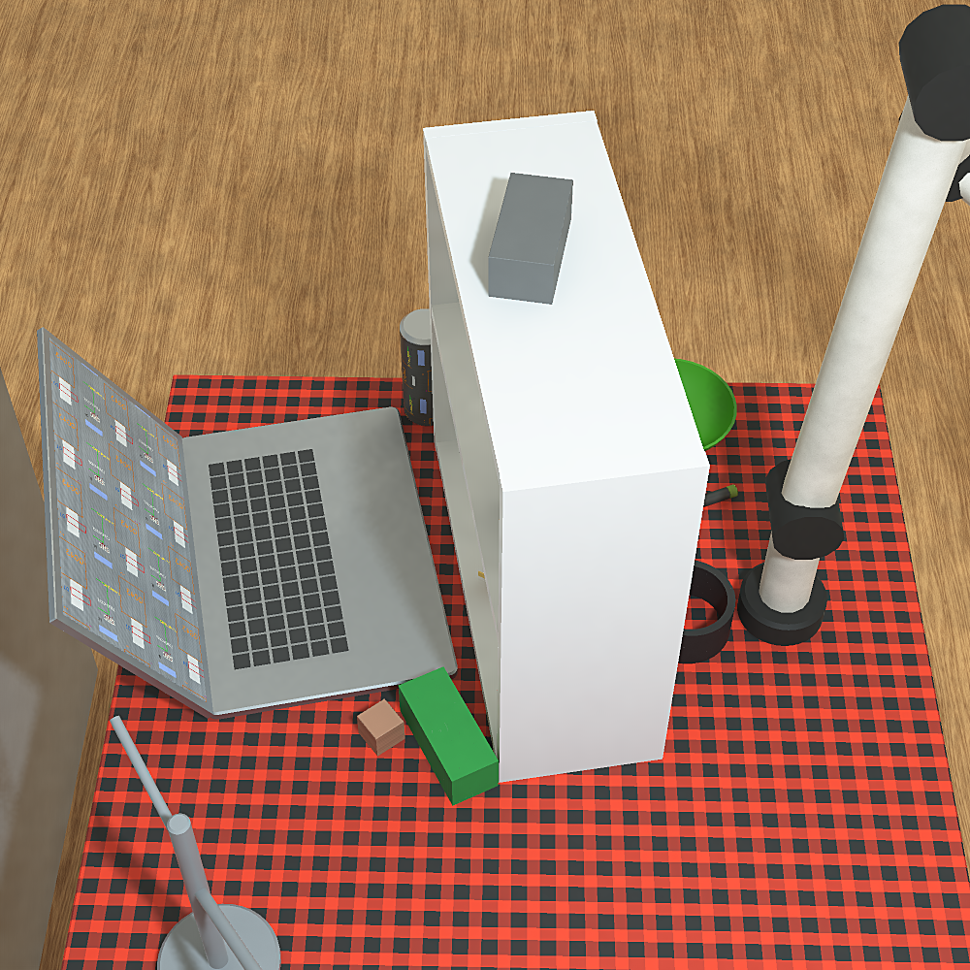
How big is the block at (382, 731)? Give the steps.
Actual size ≈ 4.1 cm
Edge pixels: (368, 708), (392, 745)
Apparent size = √((392 - 368)² + (745 - 708)²) = 44 px
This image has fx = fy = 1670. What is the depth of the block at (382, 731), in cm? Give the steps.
Distance from the camera = focal length × actual size / apparent size = 1670 × 4.1 / 44 = 155.6 cm
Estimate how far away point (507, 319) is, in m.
1.328
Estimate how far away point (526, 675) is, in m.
1.408
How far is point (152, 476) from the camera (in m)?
1.690
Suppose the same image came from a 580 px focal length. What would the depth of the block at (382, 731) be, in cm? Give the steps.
Distance from the camera = focal length × actual size / apparent size = 580 × 4.1 / 44 = 54.0 cm
